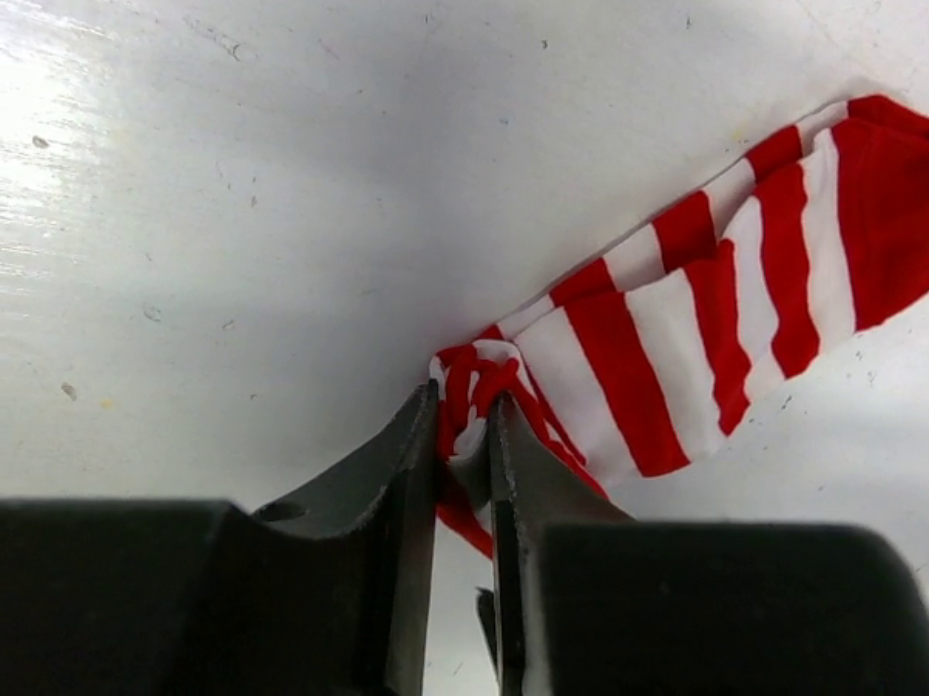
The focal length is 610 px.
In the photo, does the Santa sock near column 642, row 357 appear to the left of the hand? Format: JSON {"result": false}
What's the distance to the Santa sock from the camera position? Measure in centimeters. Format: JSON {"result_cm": 16.3}
